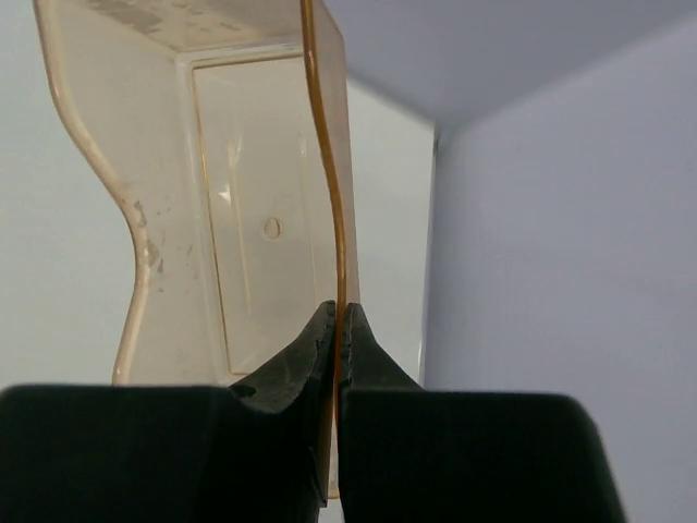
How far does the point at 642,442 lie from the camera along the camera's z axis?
1.112ft

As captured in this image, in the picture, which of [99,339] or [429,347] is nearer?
[99,339]

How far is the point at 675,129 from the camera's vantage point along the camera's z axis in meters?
0.372

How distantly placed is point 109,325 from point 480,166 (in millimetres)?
454

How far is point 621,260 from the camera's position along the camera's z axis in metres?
0.385

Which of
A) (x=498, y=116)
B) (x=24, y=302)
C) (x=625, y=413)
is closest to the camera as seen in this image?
(x=24, y=302)

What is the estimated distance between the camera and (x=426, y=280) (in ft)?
1.794

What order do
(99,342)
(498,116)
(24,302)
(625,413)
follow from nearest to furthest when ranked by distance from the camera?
(24,302) < (99,342) < (625,413) < (498,116)

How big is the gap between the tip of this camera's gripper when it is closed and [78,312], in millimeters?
265

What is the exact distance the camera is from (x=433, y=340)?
0.550 metres

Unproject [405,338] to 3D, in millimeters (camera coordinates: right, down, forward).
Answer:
(57, 93, 504)

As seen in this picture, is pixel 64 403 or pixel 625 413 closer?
pixel 64 403

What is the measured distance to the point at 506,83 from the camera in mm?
459

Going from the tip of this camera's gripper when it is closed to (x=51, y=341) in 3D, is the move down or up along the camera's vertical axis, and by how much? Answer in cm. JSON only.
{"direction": "down", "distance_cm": 4.1}

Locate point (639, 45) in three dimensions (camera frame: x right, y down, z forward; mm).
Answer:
(259, -196, 387)

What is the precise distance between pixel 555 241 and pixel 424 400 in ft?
1.500

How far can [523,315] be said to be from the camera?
453mm

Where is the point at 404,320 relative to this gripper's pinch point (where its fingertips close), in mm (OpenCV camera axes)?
(62, 54, 359)

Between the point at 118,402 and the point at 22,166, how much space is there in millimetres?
370

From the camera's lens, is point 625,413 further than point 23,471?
Yes

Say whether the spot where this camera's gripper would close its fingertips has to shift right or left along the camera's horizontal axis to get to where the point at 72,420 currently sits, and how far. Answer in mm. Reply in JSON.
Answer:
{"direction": "left", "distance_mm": 16}

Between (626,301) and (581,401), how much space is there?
0.324 feet

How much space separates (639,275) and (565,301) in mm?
70

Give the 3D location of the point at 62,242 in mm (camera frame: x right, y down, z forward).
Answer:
(-222, -13, 319)

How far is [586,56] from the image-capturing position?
1.334ft

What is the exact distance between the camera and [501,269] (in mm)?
490

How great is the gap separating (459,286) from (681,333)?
24.1 centimetres
